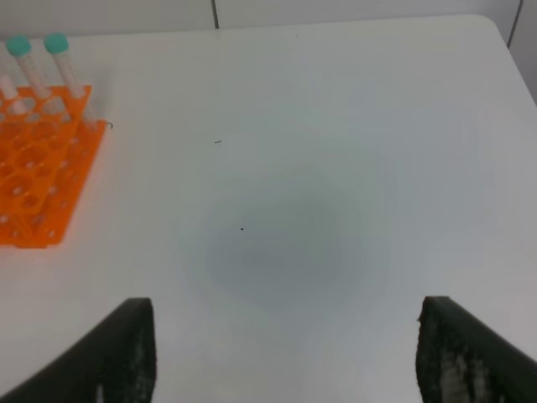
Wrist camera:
The teal cap at (56, 44) within 900 mm of the fingers' ends?
yes
Please say whether the test tube at (18, 45) lies to the right of the robot's hand.
no
How far must the end effector move forward until its tips are level with the test tube at (18, 45)? (Unit: mm)
390 mm
